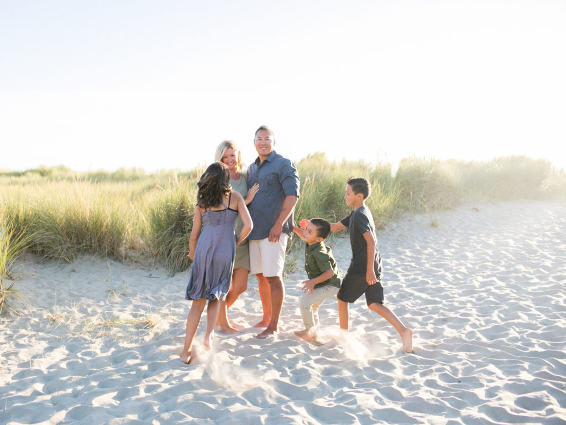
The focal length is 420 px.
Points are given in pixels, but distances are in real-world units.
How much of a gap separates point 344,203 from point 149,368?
253 inches

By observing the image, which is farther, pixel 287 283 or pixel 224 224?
pixel 287 283

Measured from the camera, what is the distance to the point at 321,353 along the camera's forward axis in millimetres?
3934

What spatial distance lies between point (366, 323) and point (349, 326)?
0.96 feet

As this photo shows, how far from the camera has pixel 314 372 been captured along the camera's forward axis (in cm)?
354

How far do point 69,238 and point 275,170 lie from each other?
3.98 meters

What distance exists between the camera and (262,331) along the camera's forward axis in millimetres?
4457

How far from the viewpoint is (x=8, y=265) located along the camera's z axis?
17.9ft

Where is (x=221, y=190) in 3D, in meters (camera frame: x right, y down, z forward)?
(-0.53, -0.19, 3.66)

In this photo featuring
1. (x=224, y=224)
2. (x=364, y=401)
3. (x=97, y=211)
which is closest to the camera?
(x=364, y=401)

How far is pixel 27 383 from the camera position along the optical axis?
340cm

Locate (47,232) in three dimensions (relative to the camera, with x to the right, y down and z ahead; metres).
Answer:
(-3.48, 0.29, 6.27)

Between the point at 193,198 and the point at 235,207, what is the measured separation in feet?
10.8

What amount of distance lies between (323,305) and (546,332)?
253 cm

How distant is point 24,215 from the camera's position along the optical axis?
645cm

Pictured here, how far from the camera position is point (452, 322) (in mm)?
4875

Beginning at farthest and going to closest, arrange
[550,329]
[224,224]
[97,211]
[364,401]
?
[97,211] > [550,329] > [224,224] > [364,401]

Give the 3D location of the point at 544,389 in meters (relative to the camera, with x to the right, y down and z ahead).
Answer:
(1.99, 1.35, 3.24)

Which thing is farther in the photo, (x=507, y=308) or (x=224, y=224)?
(x=507, y=308)

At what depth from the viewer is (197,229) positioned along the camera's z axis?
3.83 meters

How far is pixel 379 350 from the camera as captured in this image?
13.3ft

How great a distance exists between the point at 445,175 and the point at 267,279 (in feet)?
31.0
